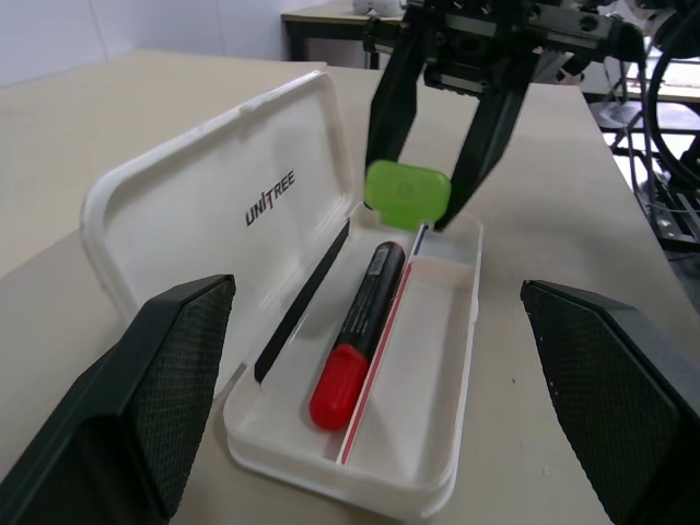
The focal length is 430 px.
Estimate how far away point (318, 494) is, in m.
0.148
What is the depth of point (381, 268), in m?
0.231
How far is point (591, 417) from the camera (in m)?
0.074
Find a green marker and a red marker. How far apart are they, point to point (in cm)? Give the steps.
Green marker: at (409, 196), depth ≈ 16.2 cm
Red marker: at (341, 382), depth ≈ 17.4 cm
Offset across the image ≈ 7.8 cm
Depth offset = 17.4 − 16.2 = 1.2 cm
Total distance = √(offset across the image² + depth offset²) = √(7.8² + 1.2²) = 7.9 cm
